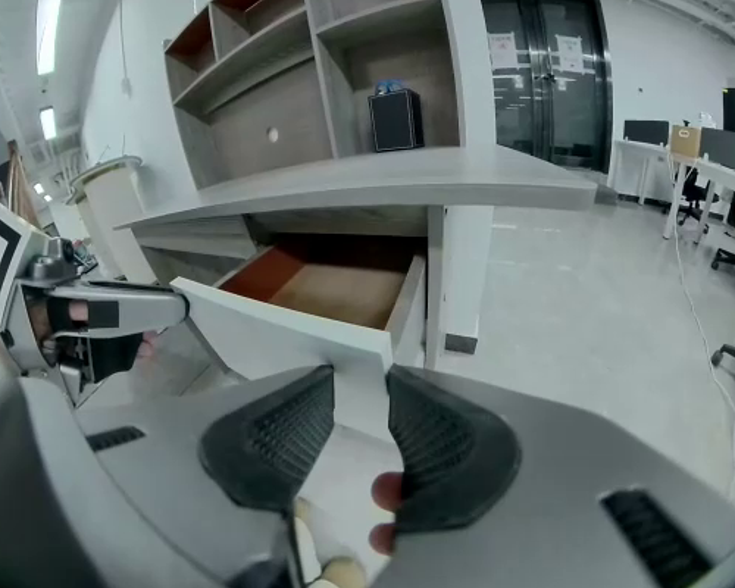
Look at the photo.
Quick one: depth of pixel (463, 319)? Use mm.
732 millimetres
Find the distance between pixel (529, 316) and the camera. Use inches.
33.9 inches
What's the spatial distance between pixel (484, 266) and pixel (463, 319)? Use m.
0.216 metres
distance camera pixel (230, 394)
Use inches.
2.9 inches
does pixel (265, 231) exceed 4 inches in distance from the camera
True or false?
true
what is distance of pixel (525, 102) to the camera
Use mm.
1709 millimetres
